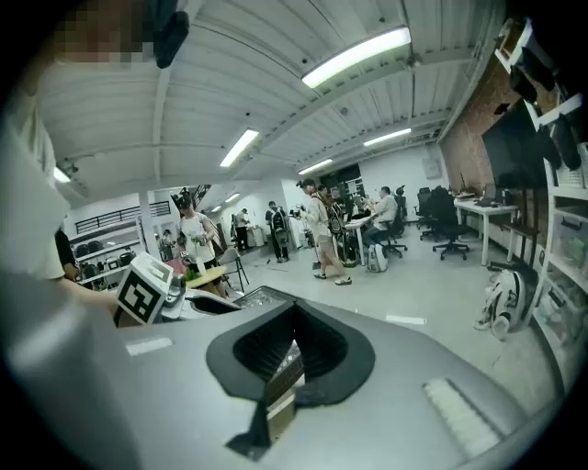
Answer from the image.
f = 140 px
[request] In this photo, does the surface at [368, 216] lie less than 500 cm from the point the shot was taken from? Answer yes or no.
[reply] yes
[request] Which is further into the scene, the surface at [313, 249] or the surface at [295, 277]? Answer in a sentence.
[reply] Seen from the camera, of the surface at [313, 249] and the surface at [295, 277] the further one is the surface at [313, 249].
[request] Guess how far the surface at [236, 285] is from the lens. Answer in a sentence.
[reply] Measured from the camera, the surface at [236, 285] is 257 cm away.
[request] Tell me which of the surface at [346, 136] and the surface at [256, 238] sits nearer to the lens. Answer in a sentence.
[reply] Between the surface at [256, 238] and the surface at [346, 136], the nearer to the camera turns out to be the surface at [346, 136].
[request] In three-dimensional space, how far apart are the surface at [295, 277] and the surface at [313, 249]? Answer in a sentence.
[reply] Going straight from the surface at [295, 277] to the surface at [313, 249] covers 170 cm.
